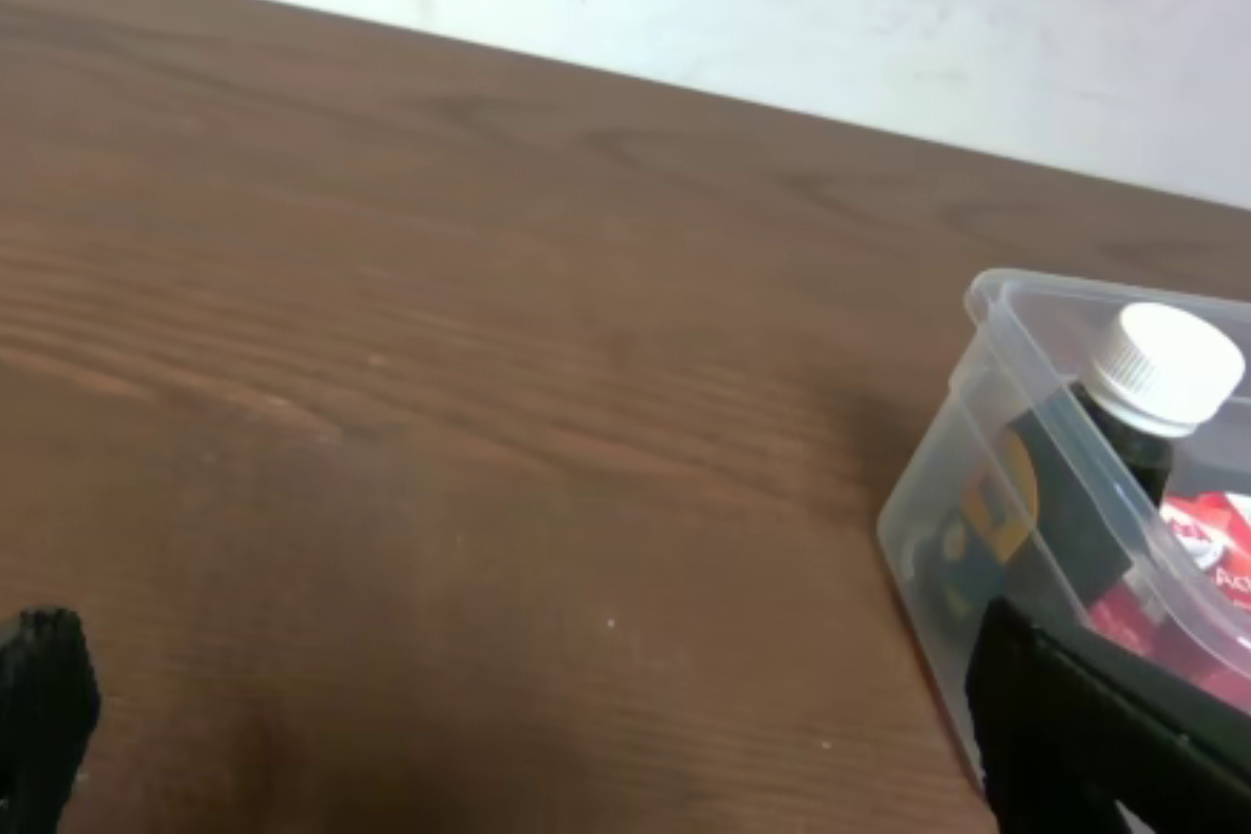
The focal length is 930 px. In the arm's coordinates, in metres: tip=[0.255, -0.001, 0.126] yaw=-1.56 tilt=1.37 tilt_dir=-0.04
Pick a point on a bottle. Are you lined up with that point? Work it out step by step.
Bottle: pixel (1158, 378)
Going straight down, the gripper lands: below the picture
Gap right in the picture ~ 0.170 m
Gap up in the picture ~ 0.115 m
Picture right, in the arm's axes = (cos(yaw), sin(yaw)) = (cos(-1.56), sin(-1.56)) = (0.011, -1.000)
Picture up, in the arm's axes = (-sin(yaw), cos(yaw)) = (1.000, 0.011)
Move = gap right * picture right + gap up * picture up = 0.170 * (0.011, -1.000) + 0.115 * (1.000, 0.011) = (0.117, -0.169) m
Target = tip + move = (0.255, -0.001) + (0.117, -0.169) = (0.372, -0.170) m
Length of the move = sqrt(0.117**2 + (-0.169)**2) = 0.206 m
Lined up (within 0.02 m)? 0.206 >= 0.02, so no
